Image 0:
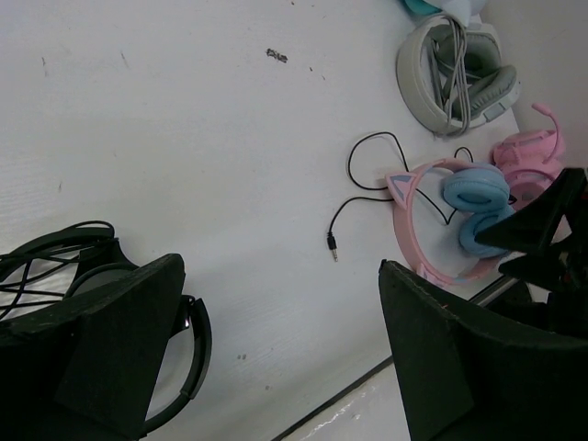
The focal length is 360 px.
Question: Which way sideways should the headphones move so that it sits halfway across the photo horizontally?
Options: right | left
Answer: left

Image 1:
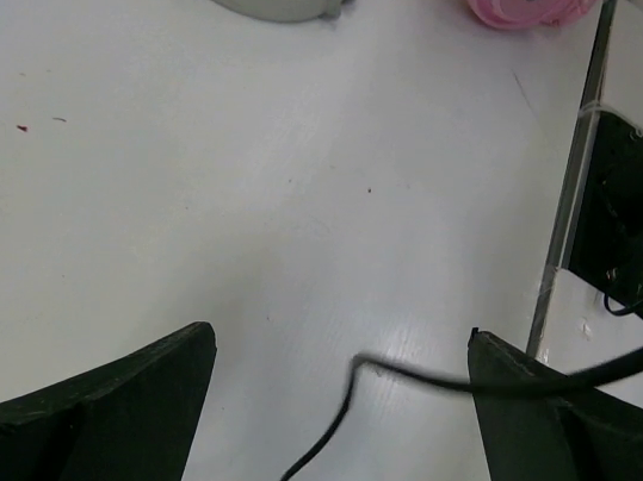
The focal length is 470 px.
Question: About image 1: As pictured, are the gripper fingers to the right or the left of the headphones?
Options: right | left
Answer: left

